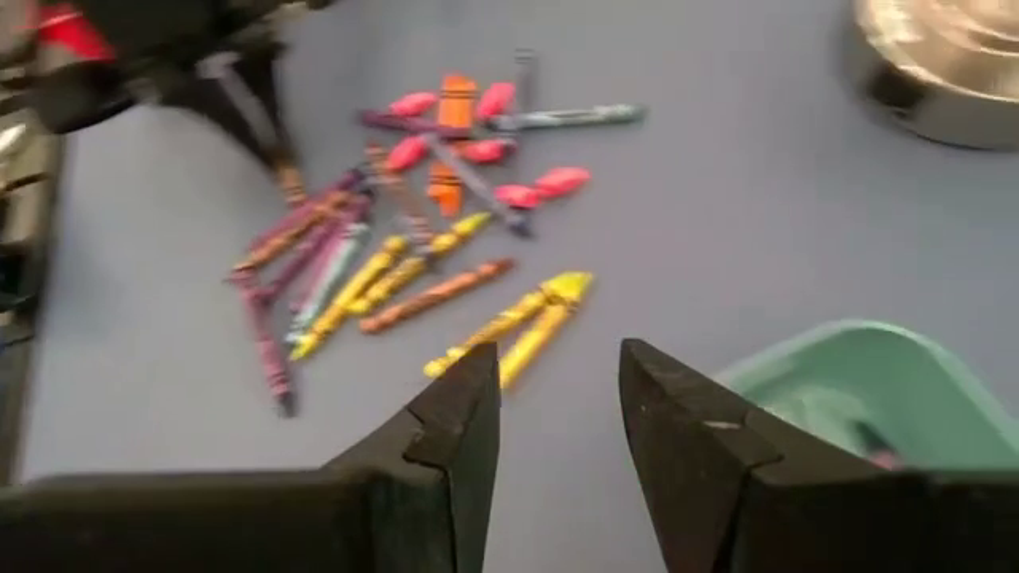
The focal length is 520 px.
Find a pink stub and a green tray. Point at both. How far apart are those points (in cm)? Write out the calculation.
Pink stub: pixel (564, 180), depth: about 28.4 cm
Green tray: pixel (857, 374), depth: about 20.9 cm
Difference in the image plane: about 14.5 cm
Depth difference = 28.4 - 20.9 = 7.5 cm
Straight-line distance = sqrt(difference in the image plane^2 + depth difference^2) = sqrt(14.5^2 + 7.5^2) = 16.3 cm
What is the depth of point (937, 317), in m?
0.229
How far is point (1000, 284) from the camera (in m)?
0.228
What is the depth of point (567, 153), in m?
0.299
